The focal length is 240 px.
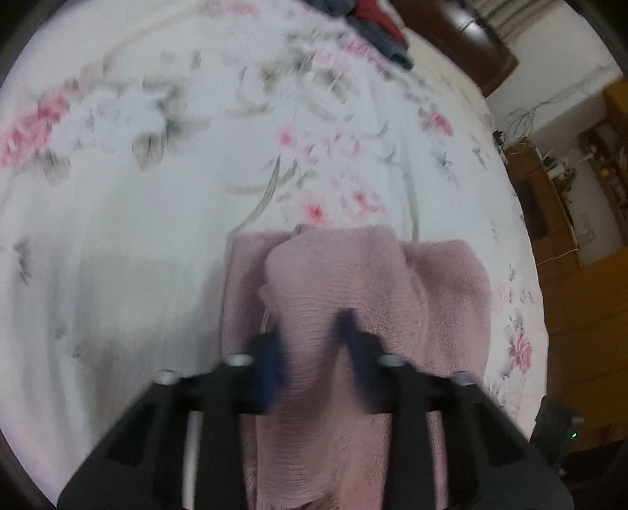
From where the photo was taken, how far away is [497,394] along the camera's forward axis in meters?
0.25

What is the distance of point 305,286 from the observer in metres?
0.13

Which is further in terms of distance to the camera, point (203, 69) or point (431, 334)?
point (203, 69)

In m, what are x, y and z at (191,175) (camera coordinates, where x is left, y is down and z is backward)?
(0.086, -0.058, -0.146)

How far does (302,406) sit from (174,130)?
21.1 cm

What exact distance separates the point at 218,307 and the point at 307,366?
0.06 meters

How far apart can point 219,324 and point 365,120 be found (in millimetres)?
301

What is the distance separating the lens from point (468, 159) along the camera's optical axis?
460 millimetres

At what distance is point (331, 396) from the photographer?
0.12 meters

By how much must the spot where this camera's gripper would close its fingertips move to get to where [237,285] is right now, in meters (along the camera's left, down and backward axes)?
(0.046, -0.019, -0.007)

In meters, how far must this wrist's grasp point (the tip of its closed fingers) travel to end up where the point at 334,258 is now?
0.04

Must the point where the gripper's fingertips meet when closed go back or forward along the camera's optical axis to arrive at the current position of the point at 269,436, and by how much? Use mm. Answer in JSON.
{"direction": "back", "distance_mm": 21}

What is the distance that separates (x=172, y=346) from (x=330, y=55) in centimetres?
45.7

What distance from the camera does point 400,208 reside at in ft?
0.87

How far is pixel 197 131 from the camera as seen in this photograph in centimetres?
15.7

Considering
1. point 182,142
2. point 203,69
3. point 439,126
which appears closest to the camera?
point 182,142

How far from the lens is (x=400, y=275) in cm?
15.2

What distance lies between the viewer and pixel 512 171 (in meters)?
1.43

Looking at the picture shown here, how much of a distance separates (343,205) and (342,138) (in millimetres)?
92

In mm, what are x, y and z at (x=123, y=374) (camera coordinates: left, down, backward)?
(102, 62, -87)

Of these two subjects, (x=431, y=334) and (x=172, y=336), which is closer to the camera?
(x=172, y=336)

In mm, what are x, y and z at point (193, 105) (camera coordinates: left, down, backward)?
(108, -135, -161)

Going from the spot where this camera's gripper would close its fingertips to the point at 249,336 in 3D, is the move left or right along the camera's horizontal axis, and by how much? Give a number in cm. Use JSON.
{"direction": "left", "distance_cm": 3.8}

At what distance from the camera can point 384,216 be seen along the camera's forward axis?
9.65 inches

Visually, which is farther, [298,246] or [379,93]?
[379,93]

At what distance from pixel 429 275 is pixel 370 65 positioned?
18.17 inches

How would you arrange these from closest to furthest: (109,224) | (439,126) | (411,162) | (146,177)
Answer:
(109,224)
(146,177)
(411,162)
(439,126)
